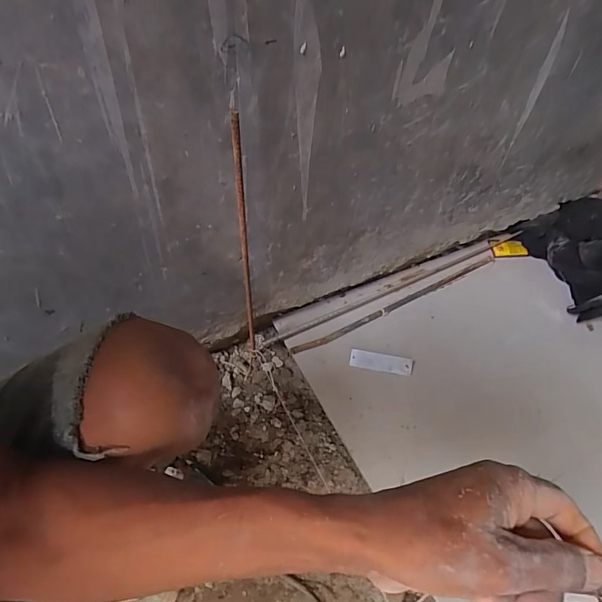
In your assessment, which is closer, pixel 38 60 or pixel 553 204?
pixel 38 60

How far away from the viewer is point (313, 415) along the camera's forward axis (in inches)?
26.59

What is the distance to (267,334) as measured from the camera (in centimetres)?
74.5

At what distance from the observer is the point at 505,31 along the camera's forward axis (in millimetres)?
475

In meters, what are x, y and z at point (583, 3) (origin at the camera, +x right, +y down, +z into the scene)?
(0.322, -0.339, 0.494)

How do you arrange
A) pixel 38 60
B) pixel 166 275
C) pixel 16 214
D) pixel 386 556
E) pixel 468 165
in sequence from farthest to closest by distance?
pixel 468 165 → pixel 166 275 → pixel 16 214 → pixel 38 60 → pixel 386 556

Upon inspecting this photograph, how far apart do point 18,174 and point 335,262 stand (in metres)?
0.430

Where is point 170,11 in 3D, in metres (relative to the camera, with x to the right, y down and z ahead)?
(-0.101, -0.224, 0.334)

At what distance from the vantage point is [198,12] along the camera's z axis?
334 millimetres

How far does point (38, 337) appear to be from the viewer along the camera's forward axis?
487 mm

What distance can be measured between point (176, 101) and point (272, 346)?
45.1cm

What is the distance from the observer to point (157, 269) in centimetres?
50.2

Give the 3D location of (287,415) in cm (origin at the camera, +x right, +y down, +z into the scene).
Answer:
(-2.2, 18.0, 67.2)

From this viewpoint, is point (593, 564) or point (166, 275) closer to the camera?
point (593, 564)

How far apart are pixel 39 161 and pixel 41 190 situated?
27 millimetres

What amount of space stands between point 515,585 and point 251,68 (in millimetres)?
402

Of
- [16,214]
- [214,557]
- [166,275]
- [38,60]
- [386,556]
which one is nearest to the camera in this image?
[386,556]

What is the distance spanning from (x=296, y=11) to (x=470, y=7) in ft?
0.647

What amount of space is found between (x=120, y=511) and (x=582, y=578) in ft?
0.824

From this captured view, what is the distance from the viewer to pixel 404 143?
0.528 meters

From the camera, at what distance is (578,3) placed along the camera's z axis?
49.1cm

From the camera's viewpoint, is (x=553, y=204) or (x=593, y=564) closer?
(x=593, y=564)

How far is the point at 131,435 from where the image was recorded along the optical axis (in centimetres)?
28.4
